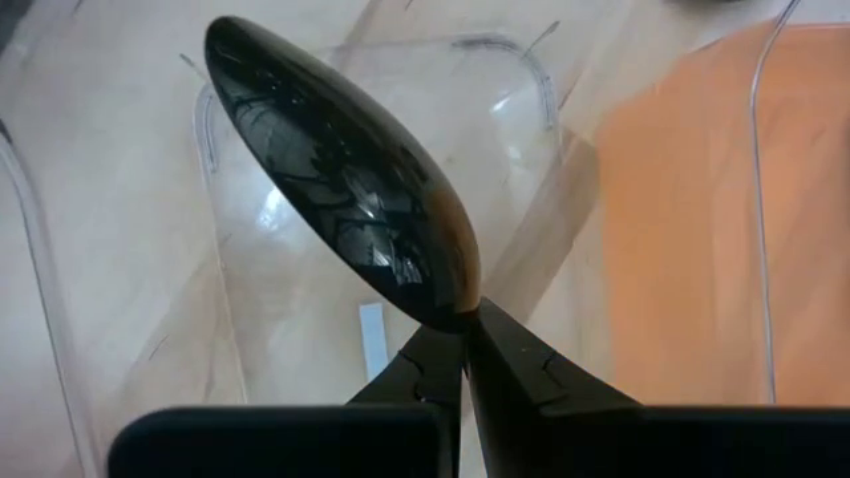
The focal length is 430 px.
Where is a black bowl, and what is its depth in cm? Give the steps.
Pixel: (347, 173)
Edge pixels: (298, 210), (396, 121)
Apparent size = √((396 − 298)² + (210 − 121)²) = 132 px
Actual size ≈ 2.5 cm
Depth = focal length × actual size ÷ apparent size = 430 × 2.5 ÷ 132 = 8.1 cm
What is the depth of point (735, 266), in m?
0.21
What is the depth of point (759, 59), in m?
0.20
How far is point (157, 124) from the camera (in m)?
0.16
